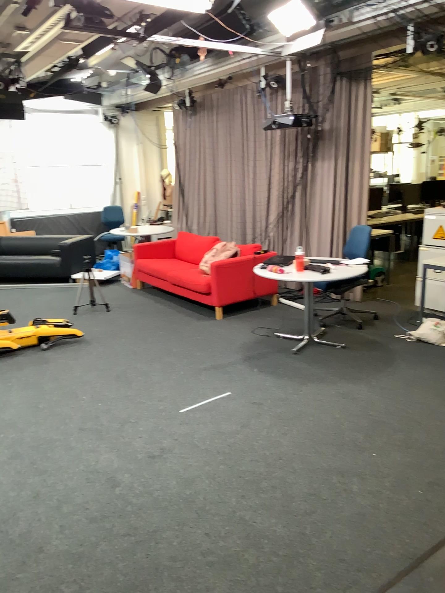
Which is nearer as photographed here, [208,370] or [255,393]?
[255,393]

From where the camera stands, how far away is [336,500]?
241cm

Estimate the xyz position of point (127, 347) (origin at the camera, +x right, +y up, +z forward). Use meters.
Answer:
(-0.88, -0.54, 4.64)

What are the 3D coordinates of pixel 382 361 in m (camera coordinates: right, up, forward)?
(1.33, -0.59, 4.09)

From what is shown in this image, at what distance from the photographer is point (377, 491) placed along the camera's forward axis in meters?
2.47

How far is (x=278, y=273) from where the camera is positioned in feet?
14.0

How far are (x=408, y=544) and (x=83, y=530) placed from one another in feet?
4.75

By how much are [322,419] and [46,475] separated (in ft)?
5.56

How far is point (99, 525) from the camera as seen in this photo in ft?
7.54

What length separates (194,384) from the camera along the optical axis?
3.79m

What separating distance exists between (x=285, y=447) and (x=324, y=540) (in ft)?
2.49

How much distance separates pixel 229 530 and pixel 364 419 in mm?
1307

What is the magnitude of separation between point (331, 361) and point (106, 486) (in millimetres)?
2211

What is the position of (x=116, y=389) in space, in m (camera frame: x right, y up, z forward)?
(-0.80, -0.75, 3.74)

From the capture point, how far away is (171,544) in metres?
2.17

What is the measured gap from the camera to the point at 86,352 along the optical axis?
4547mm

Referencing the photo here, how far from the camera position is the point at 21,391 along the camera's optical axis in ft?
12.3

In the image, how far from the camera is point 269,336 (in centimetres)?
481

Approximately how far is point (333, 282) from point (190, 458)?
2.04 meters
